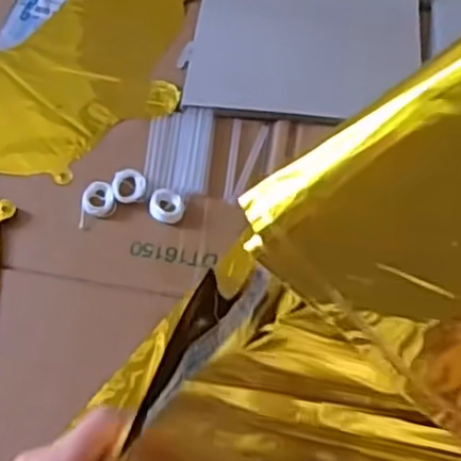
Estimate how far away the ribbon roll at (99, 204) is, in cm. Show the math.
Endpoints: (109, 184), (78, 228)
True size ≈ 4.1 cm
Size in pixels = √((109 - 78)² + (228 - 184)²) = 54 px
Focal length ≈ 740 px
Distance = focal length × true size / size in pixels = 740 × 4.1 / 54 = 56.2 cm
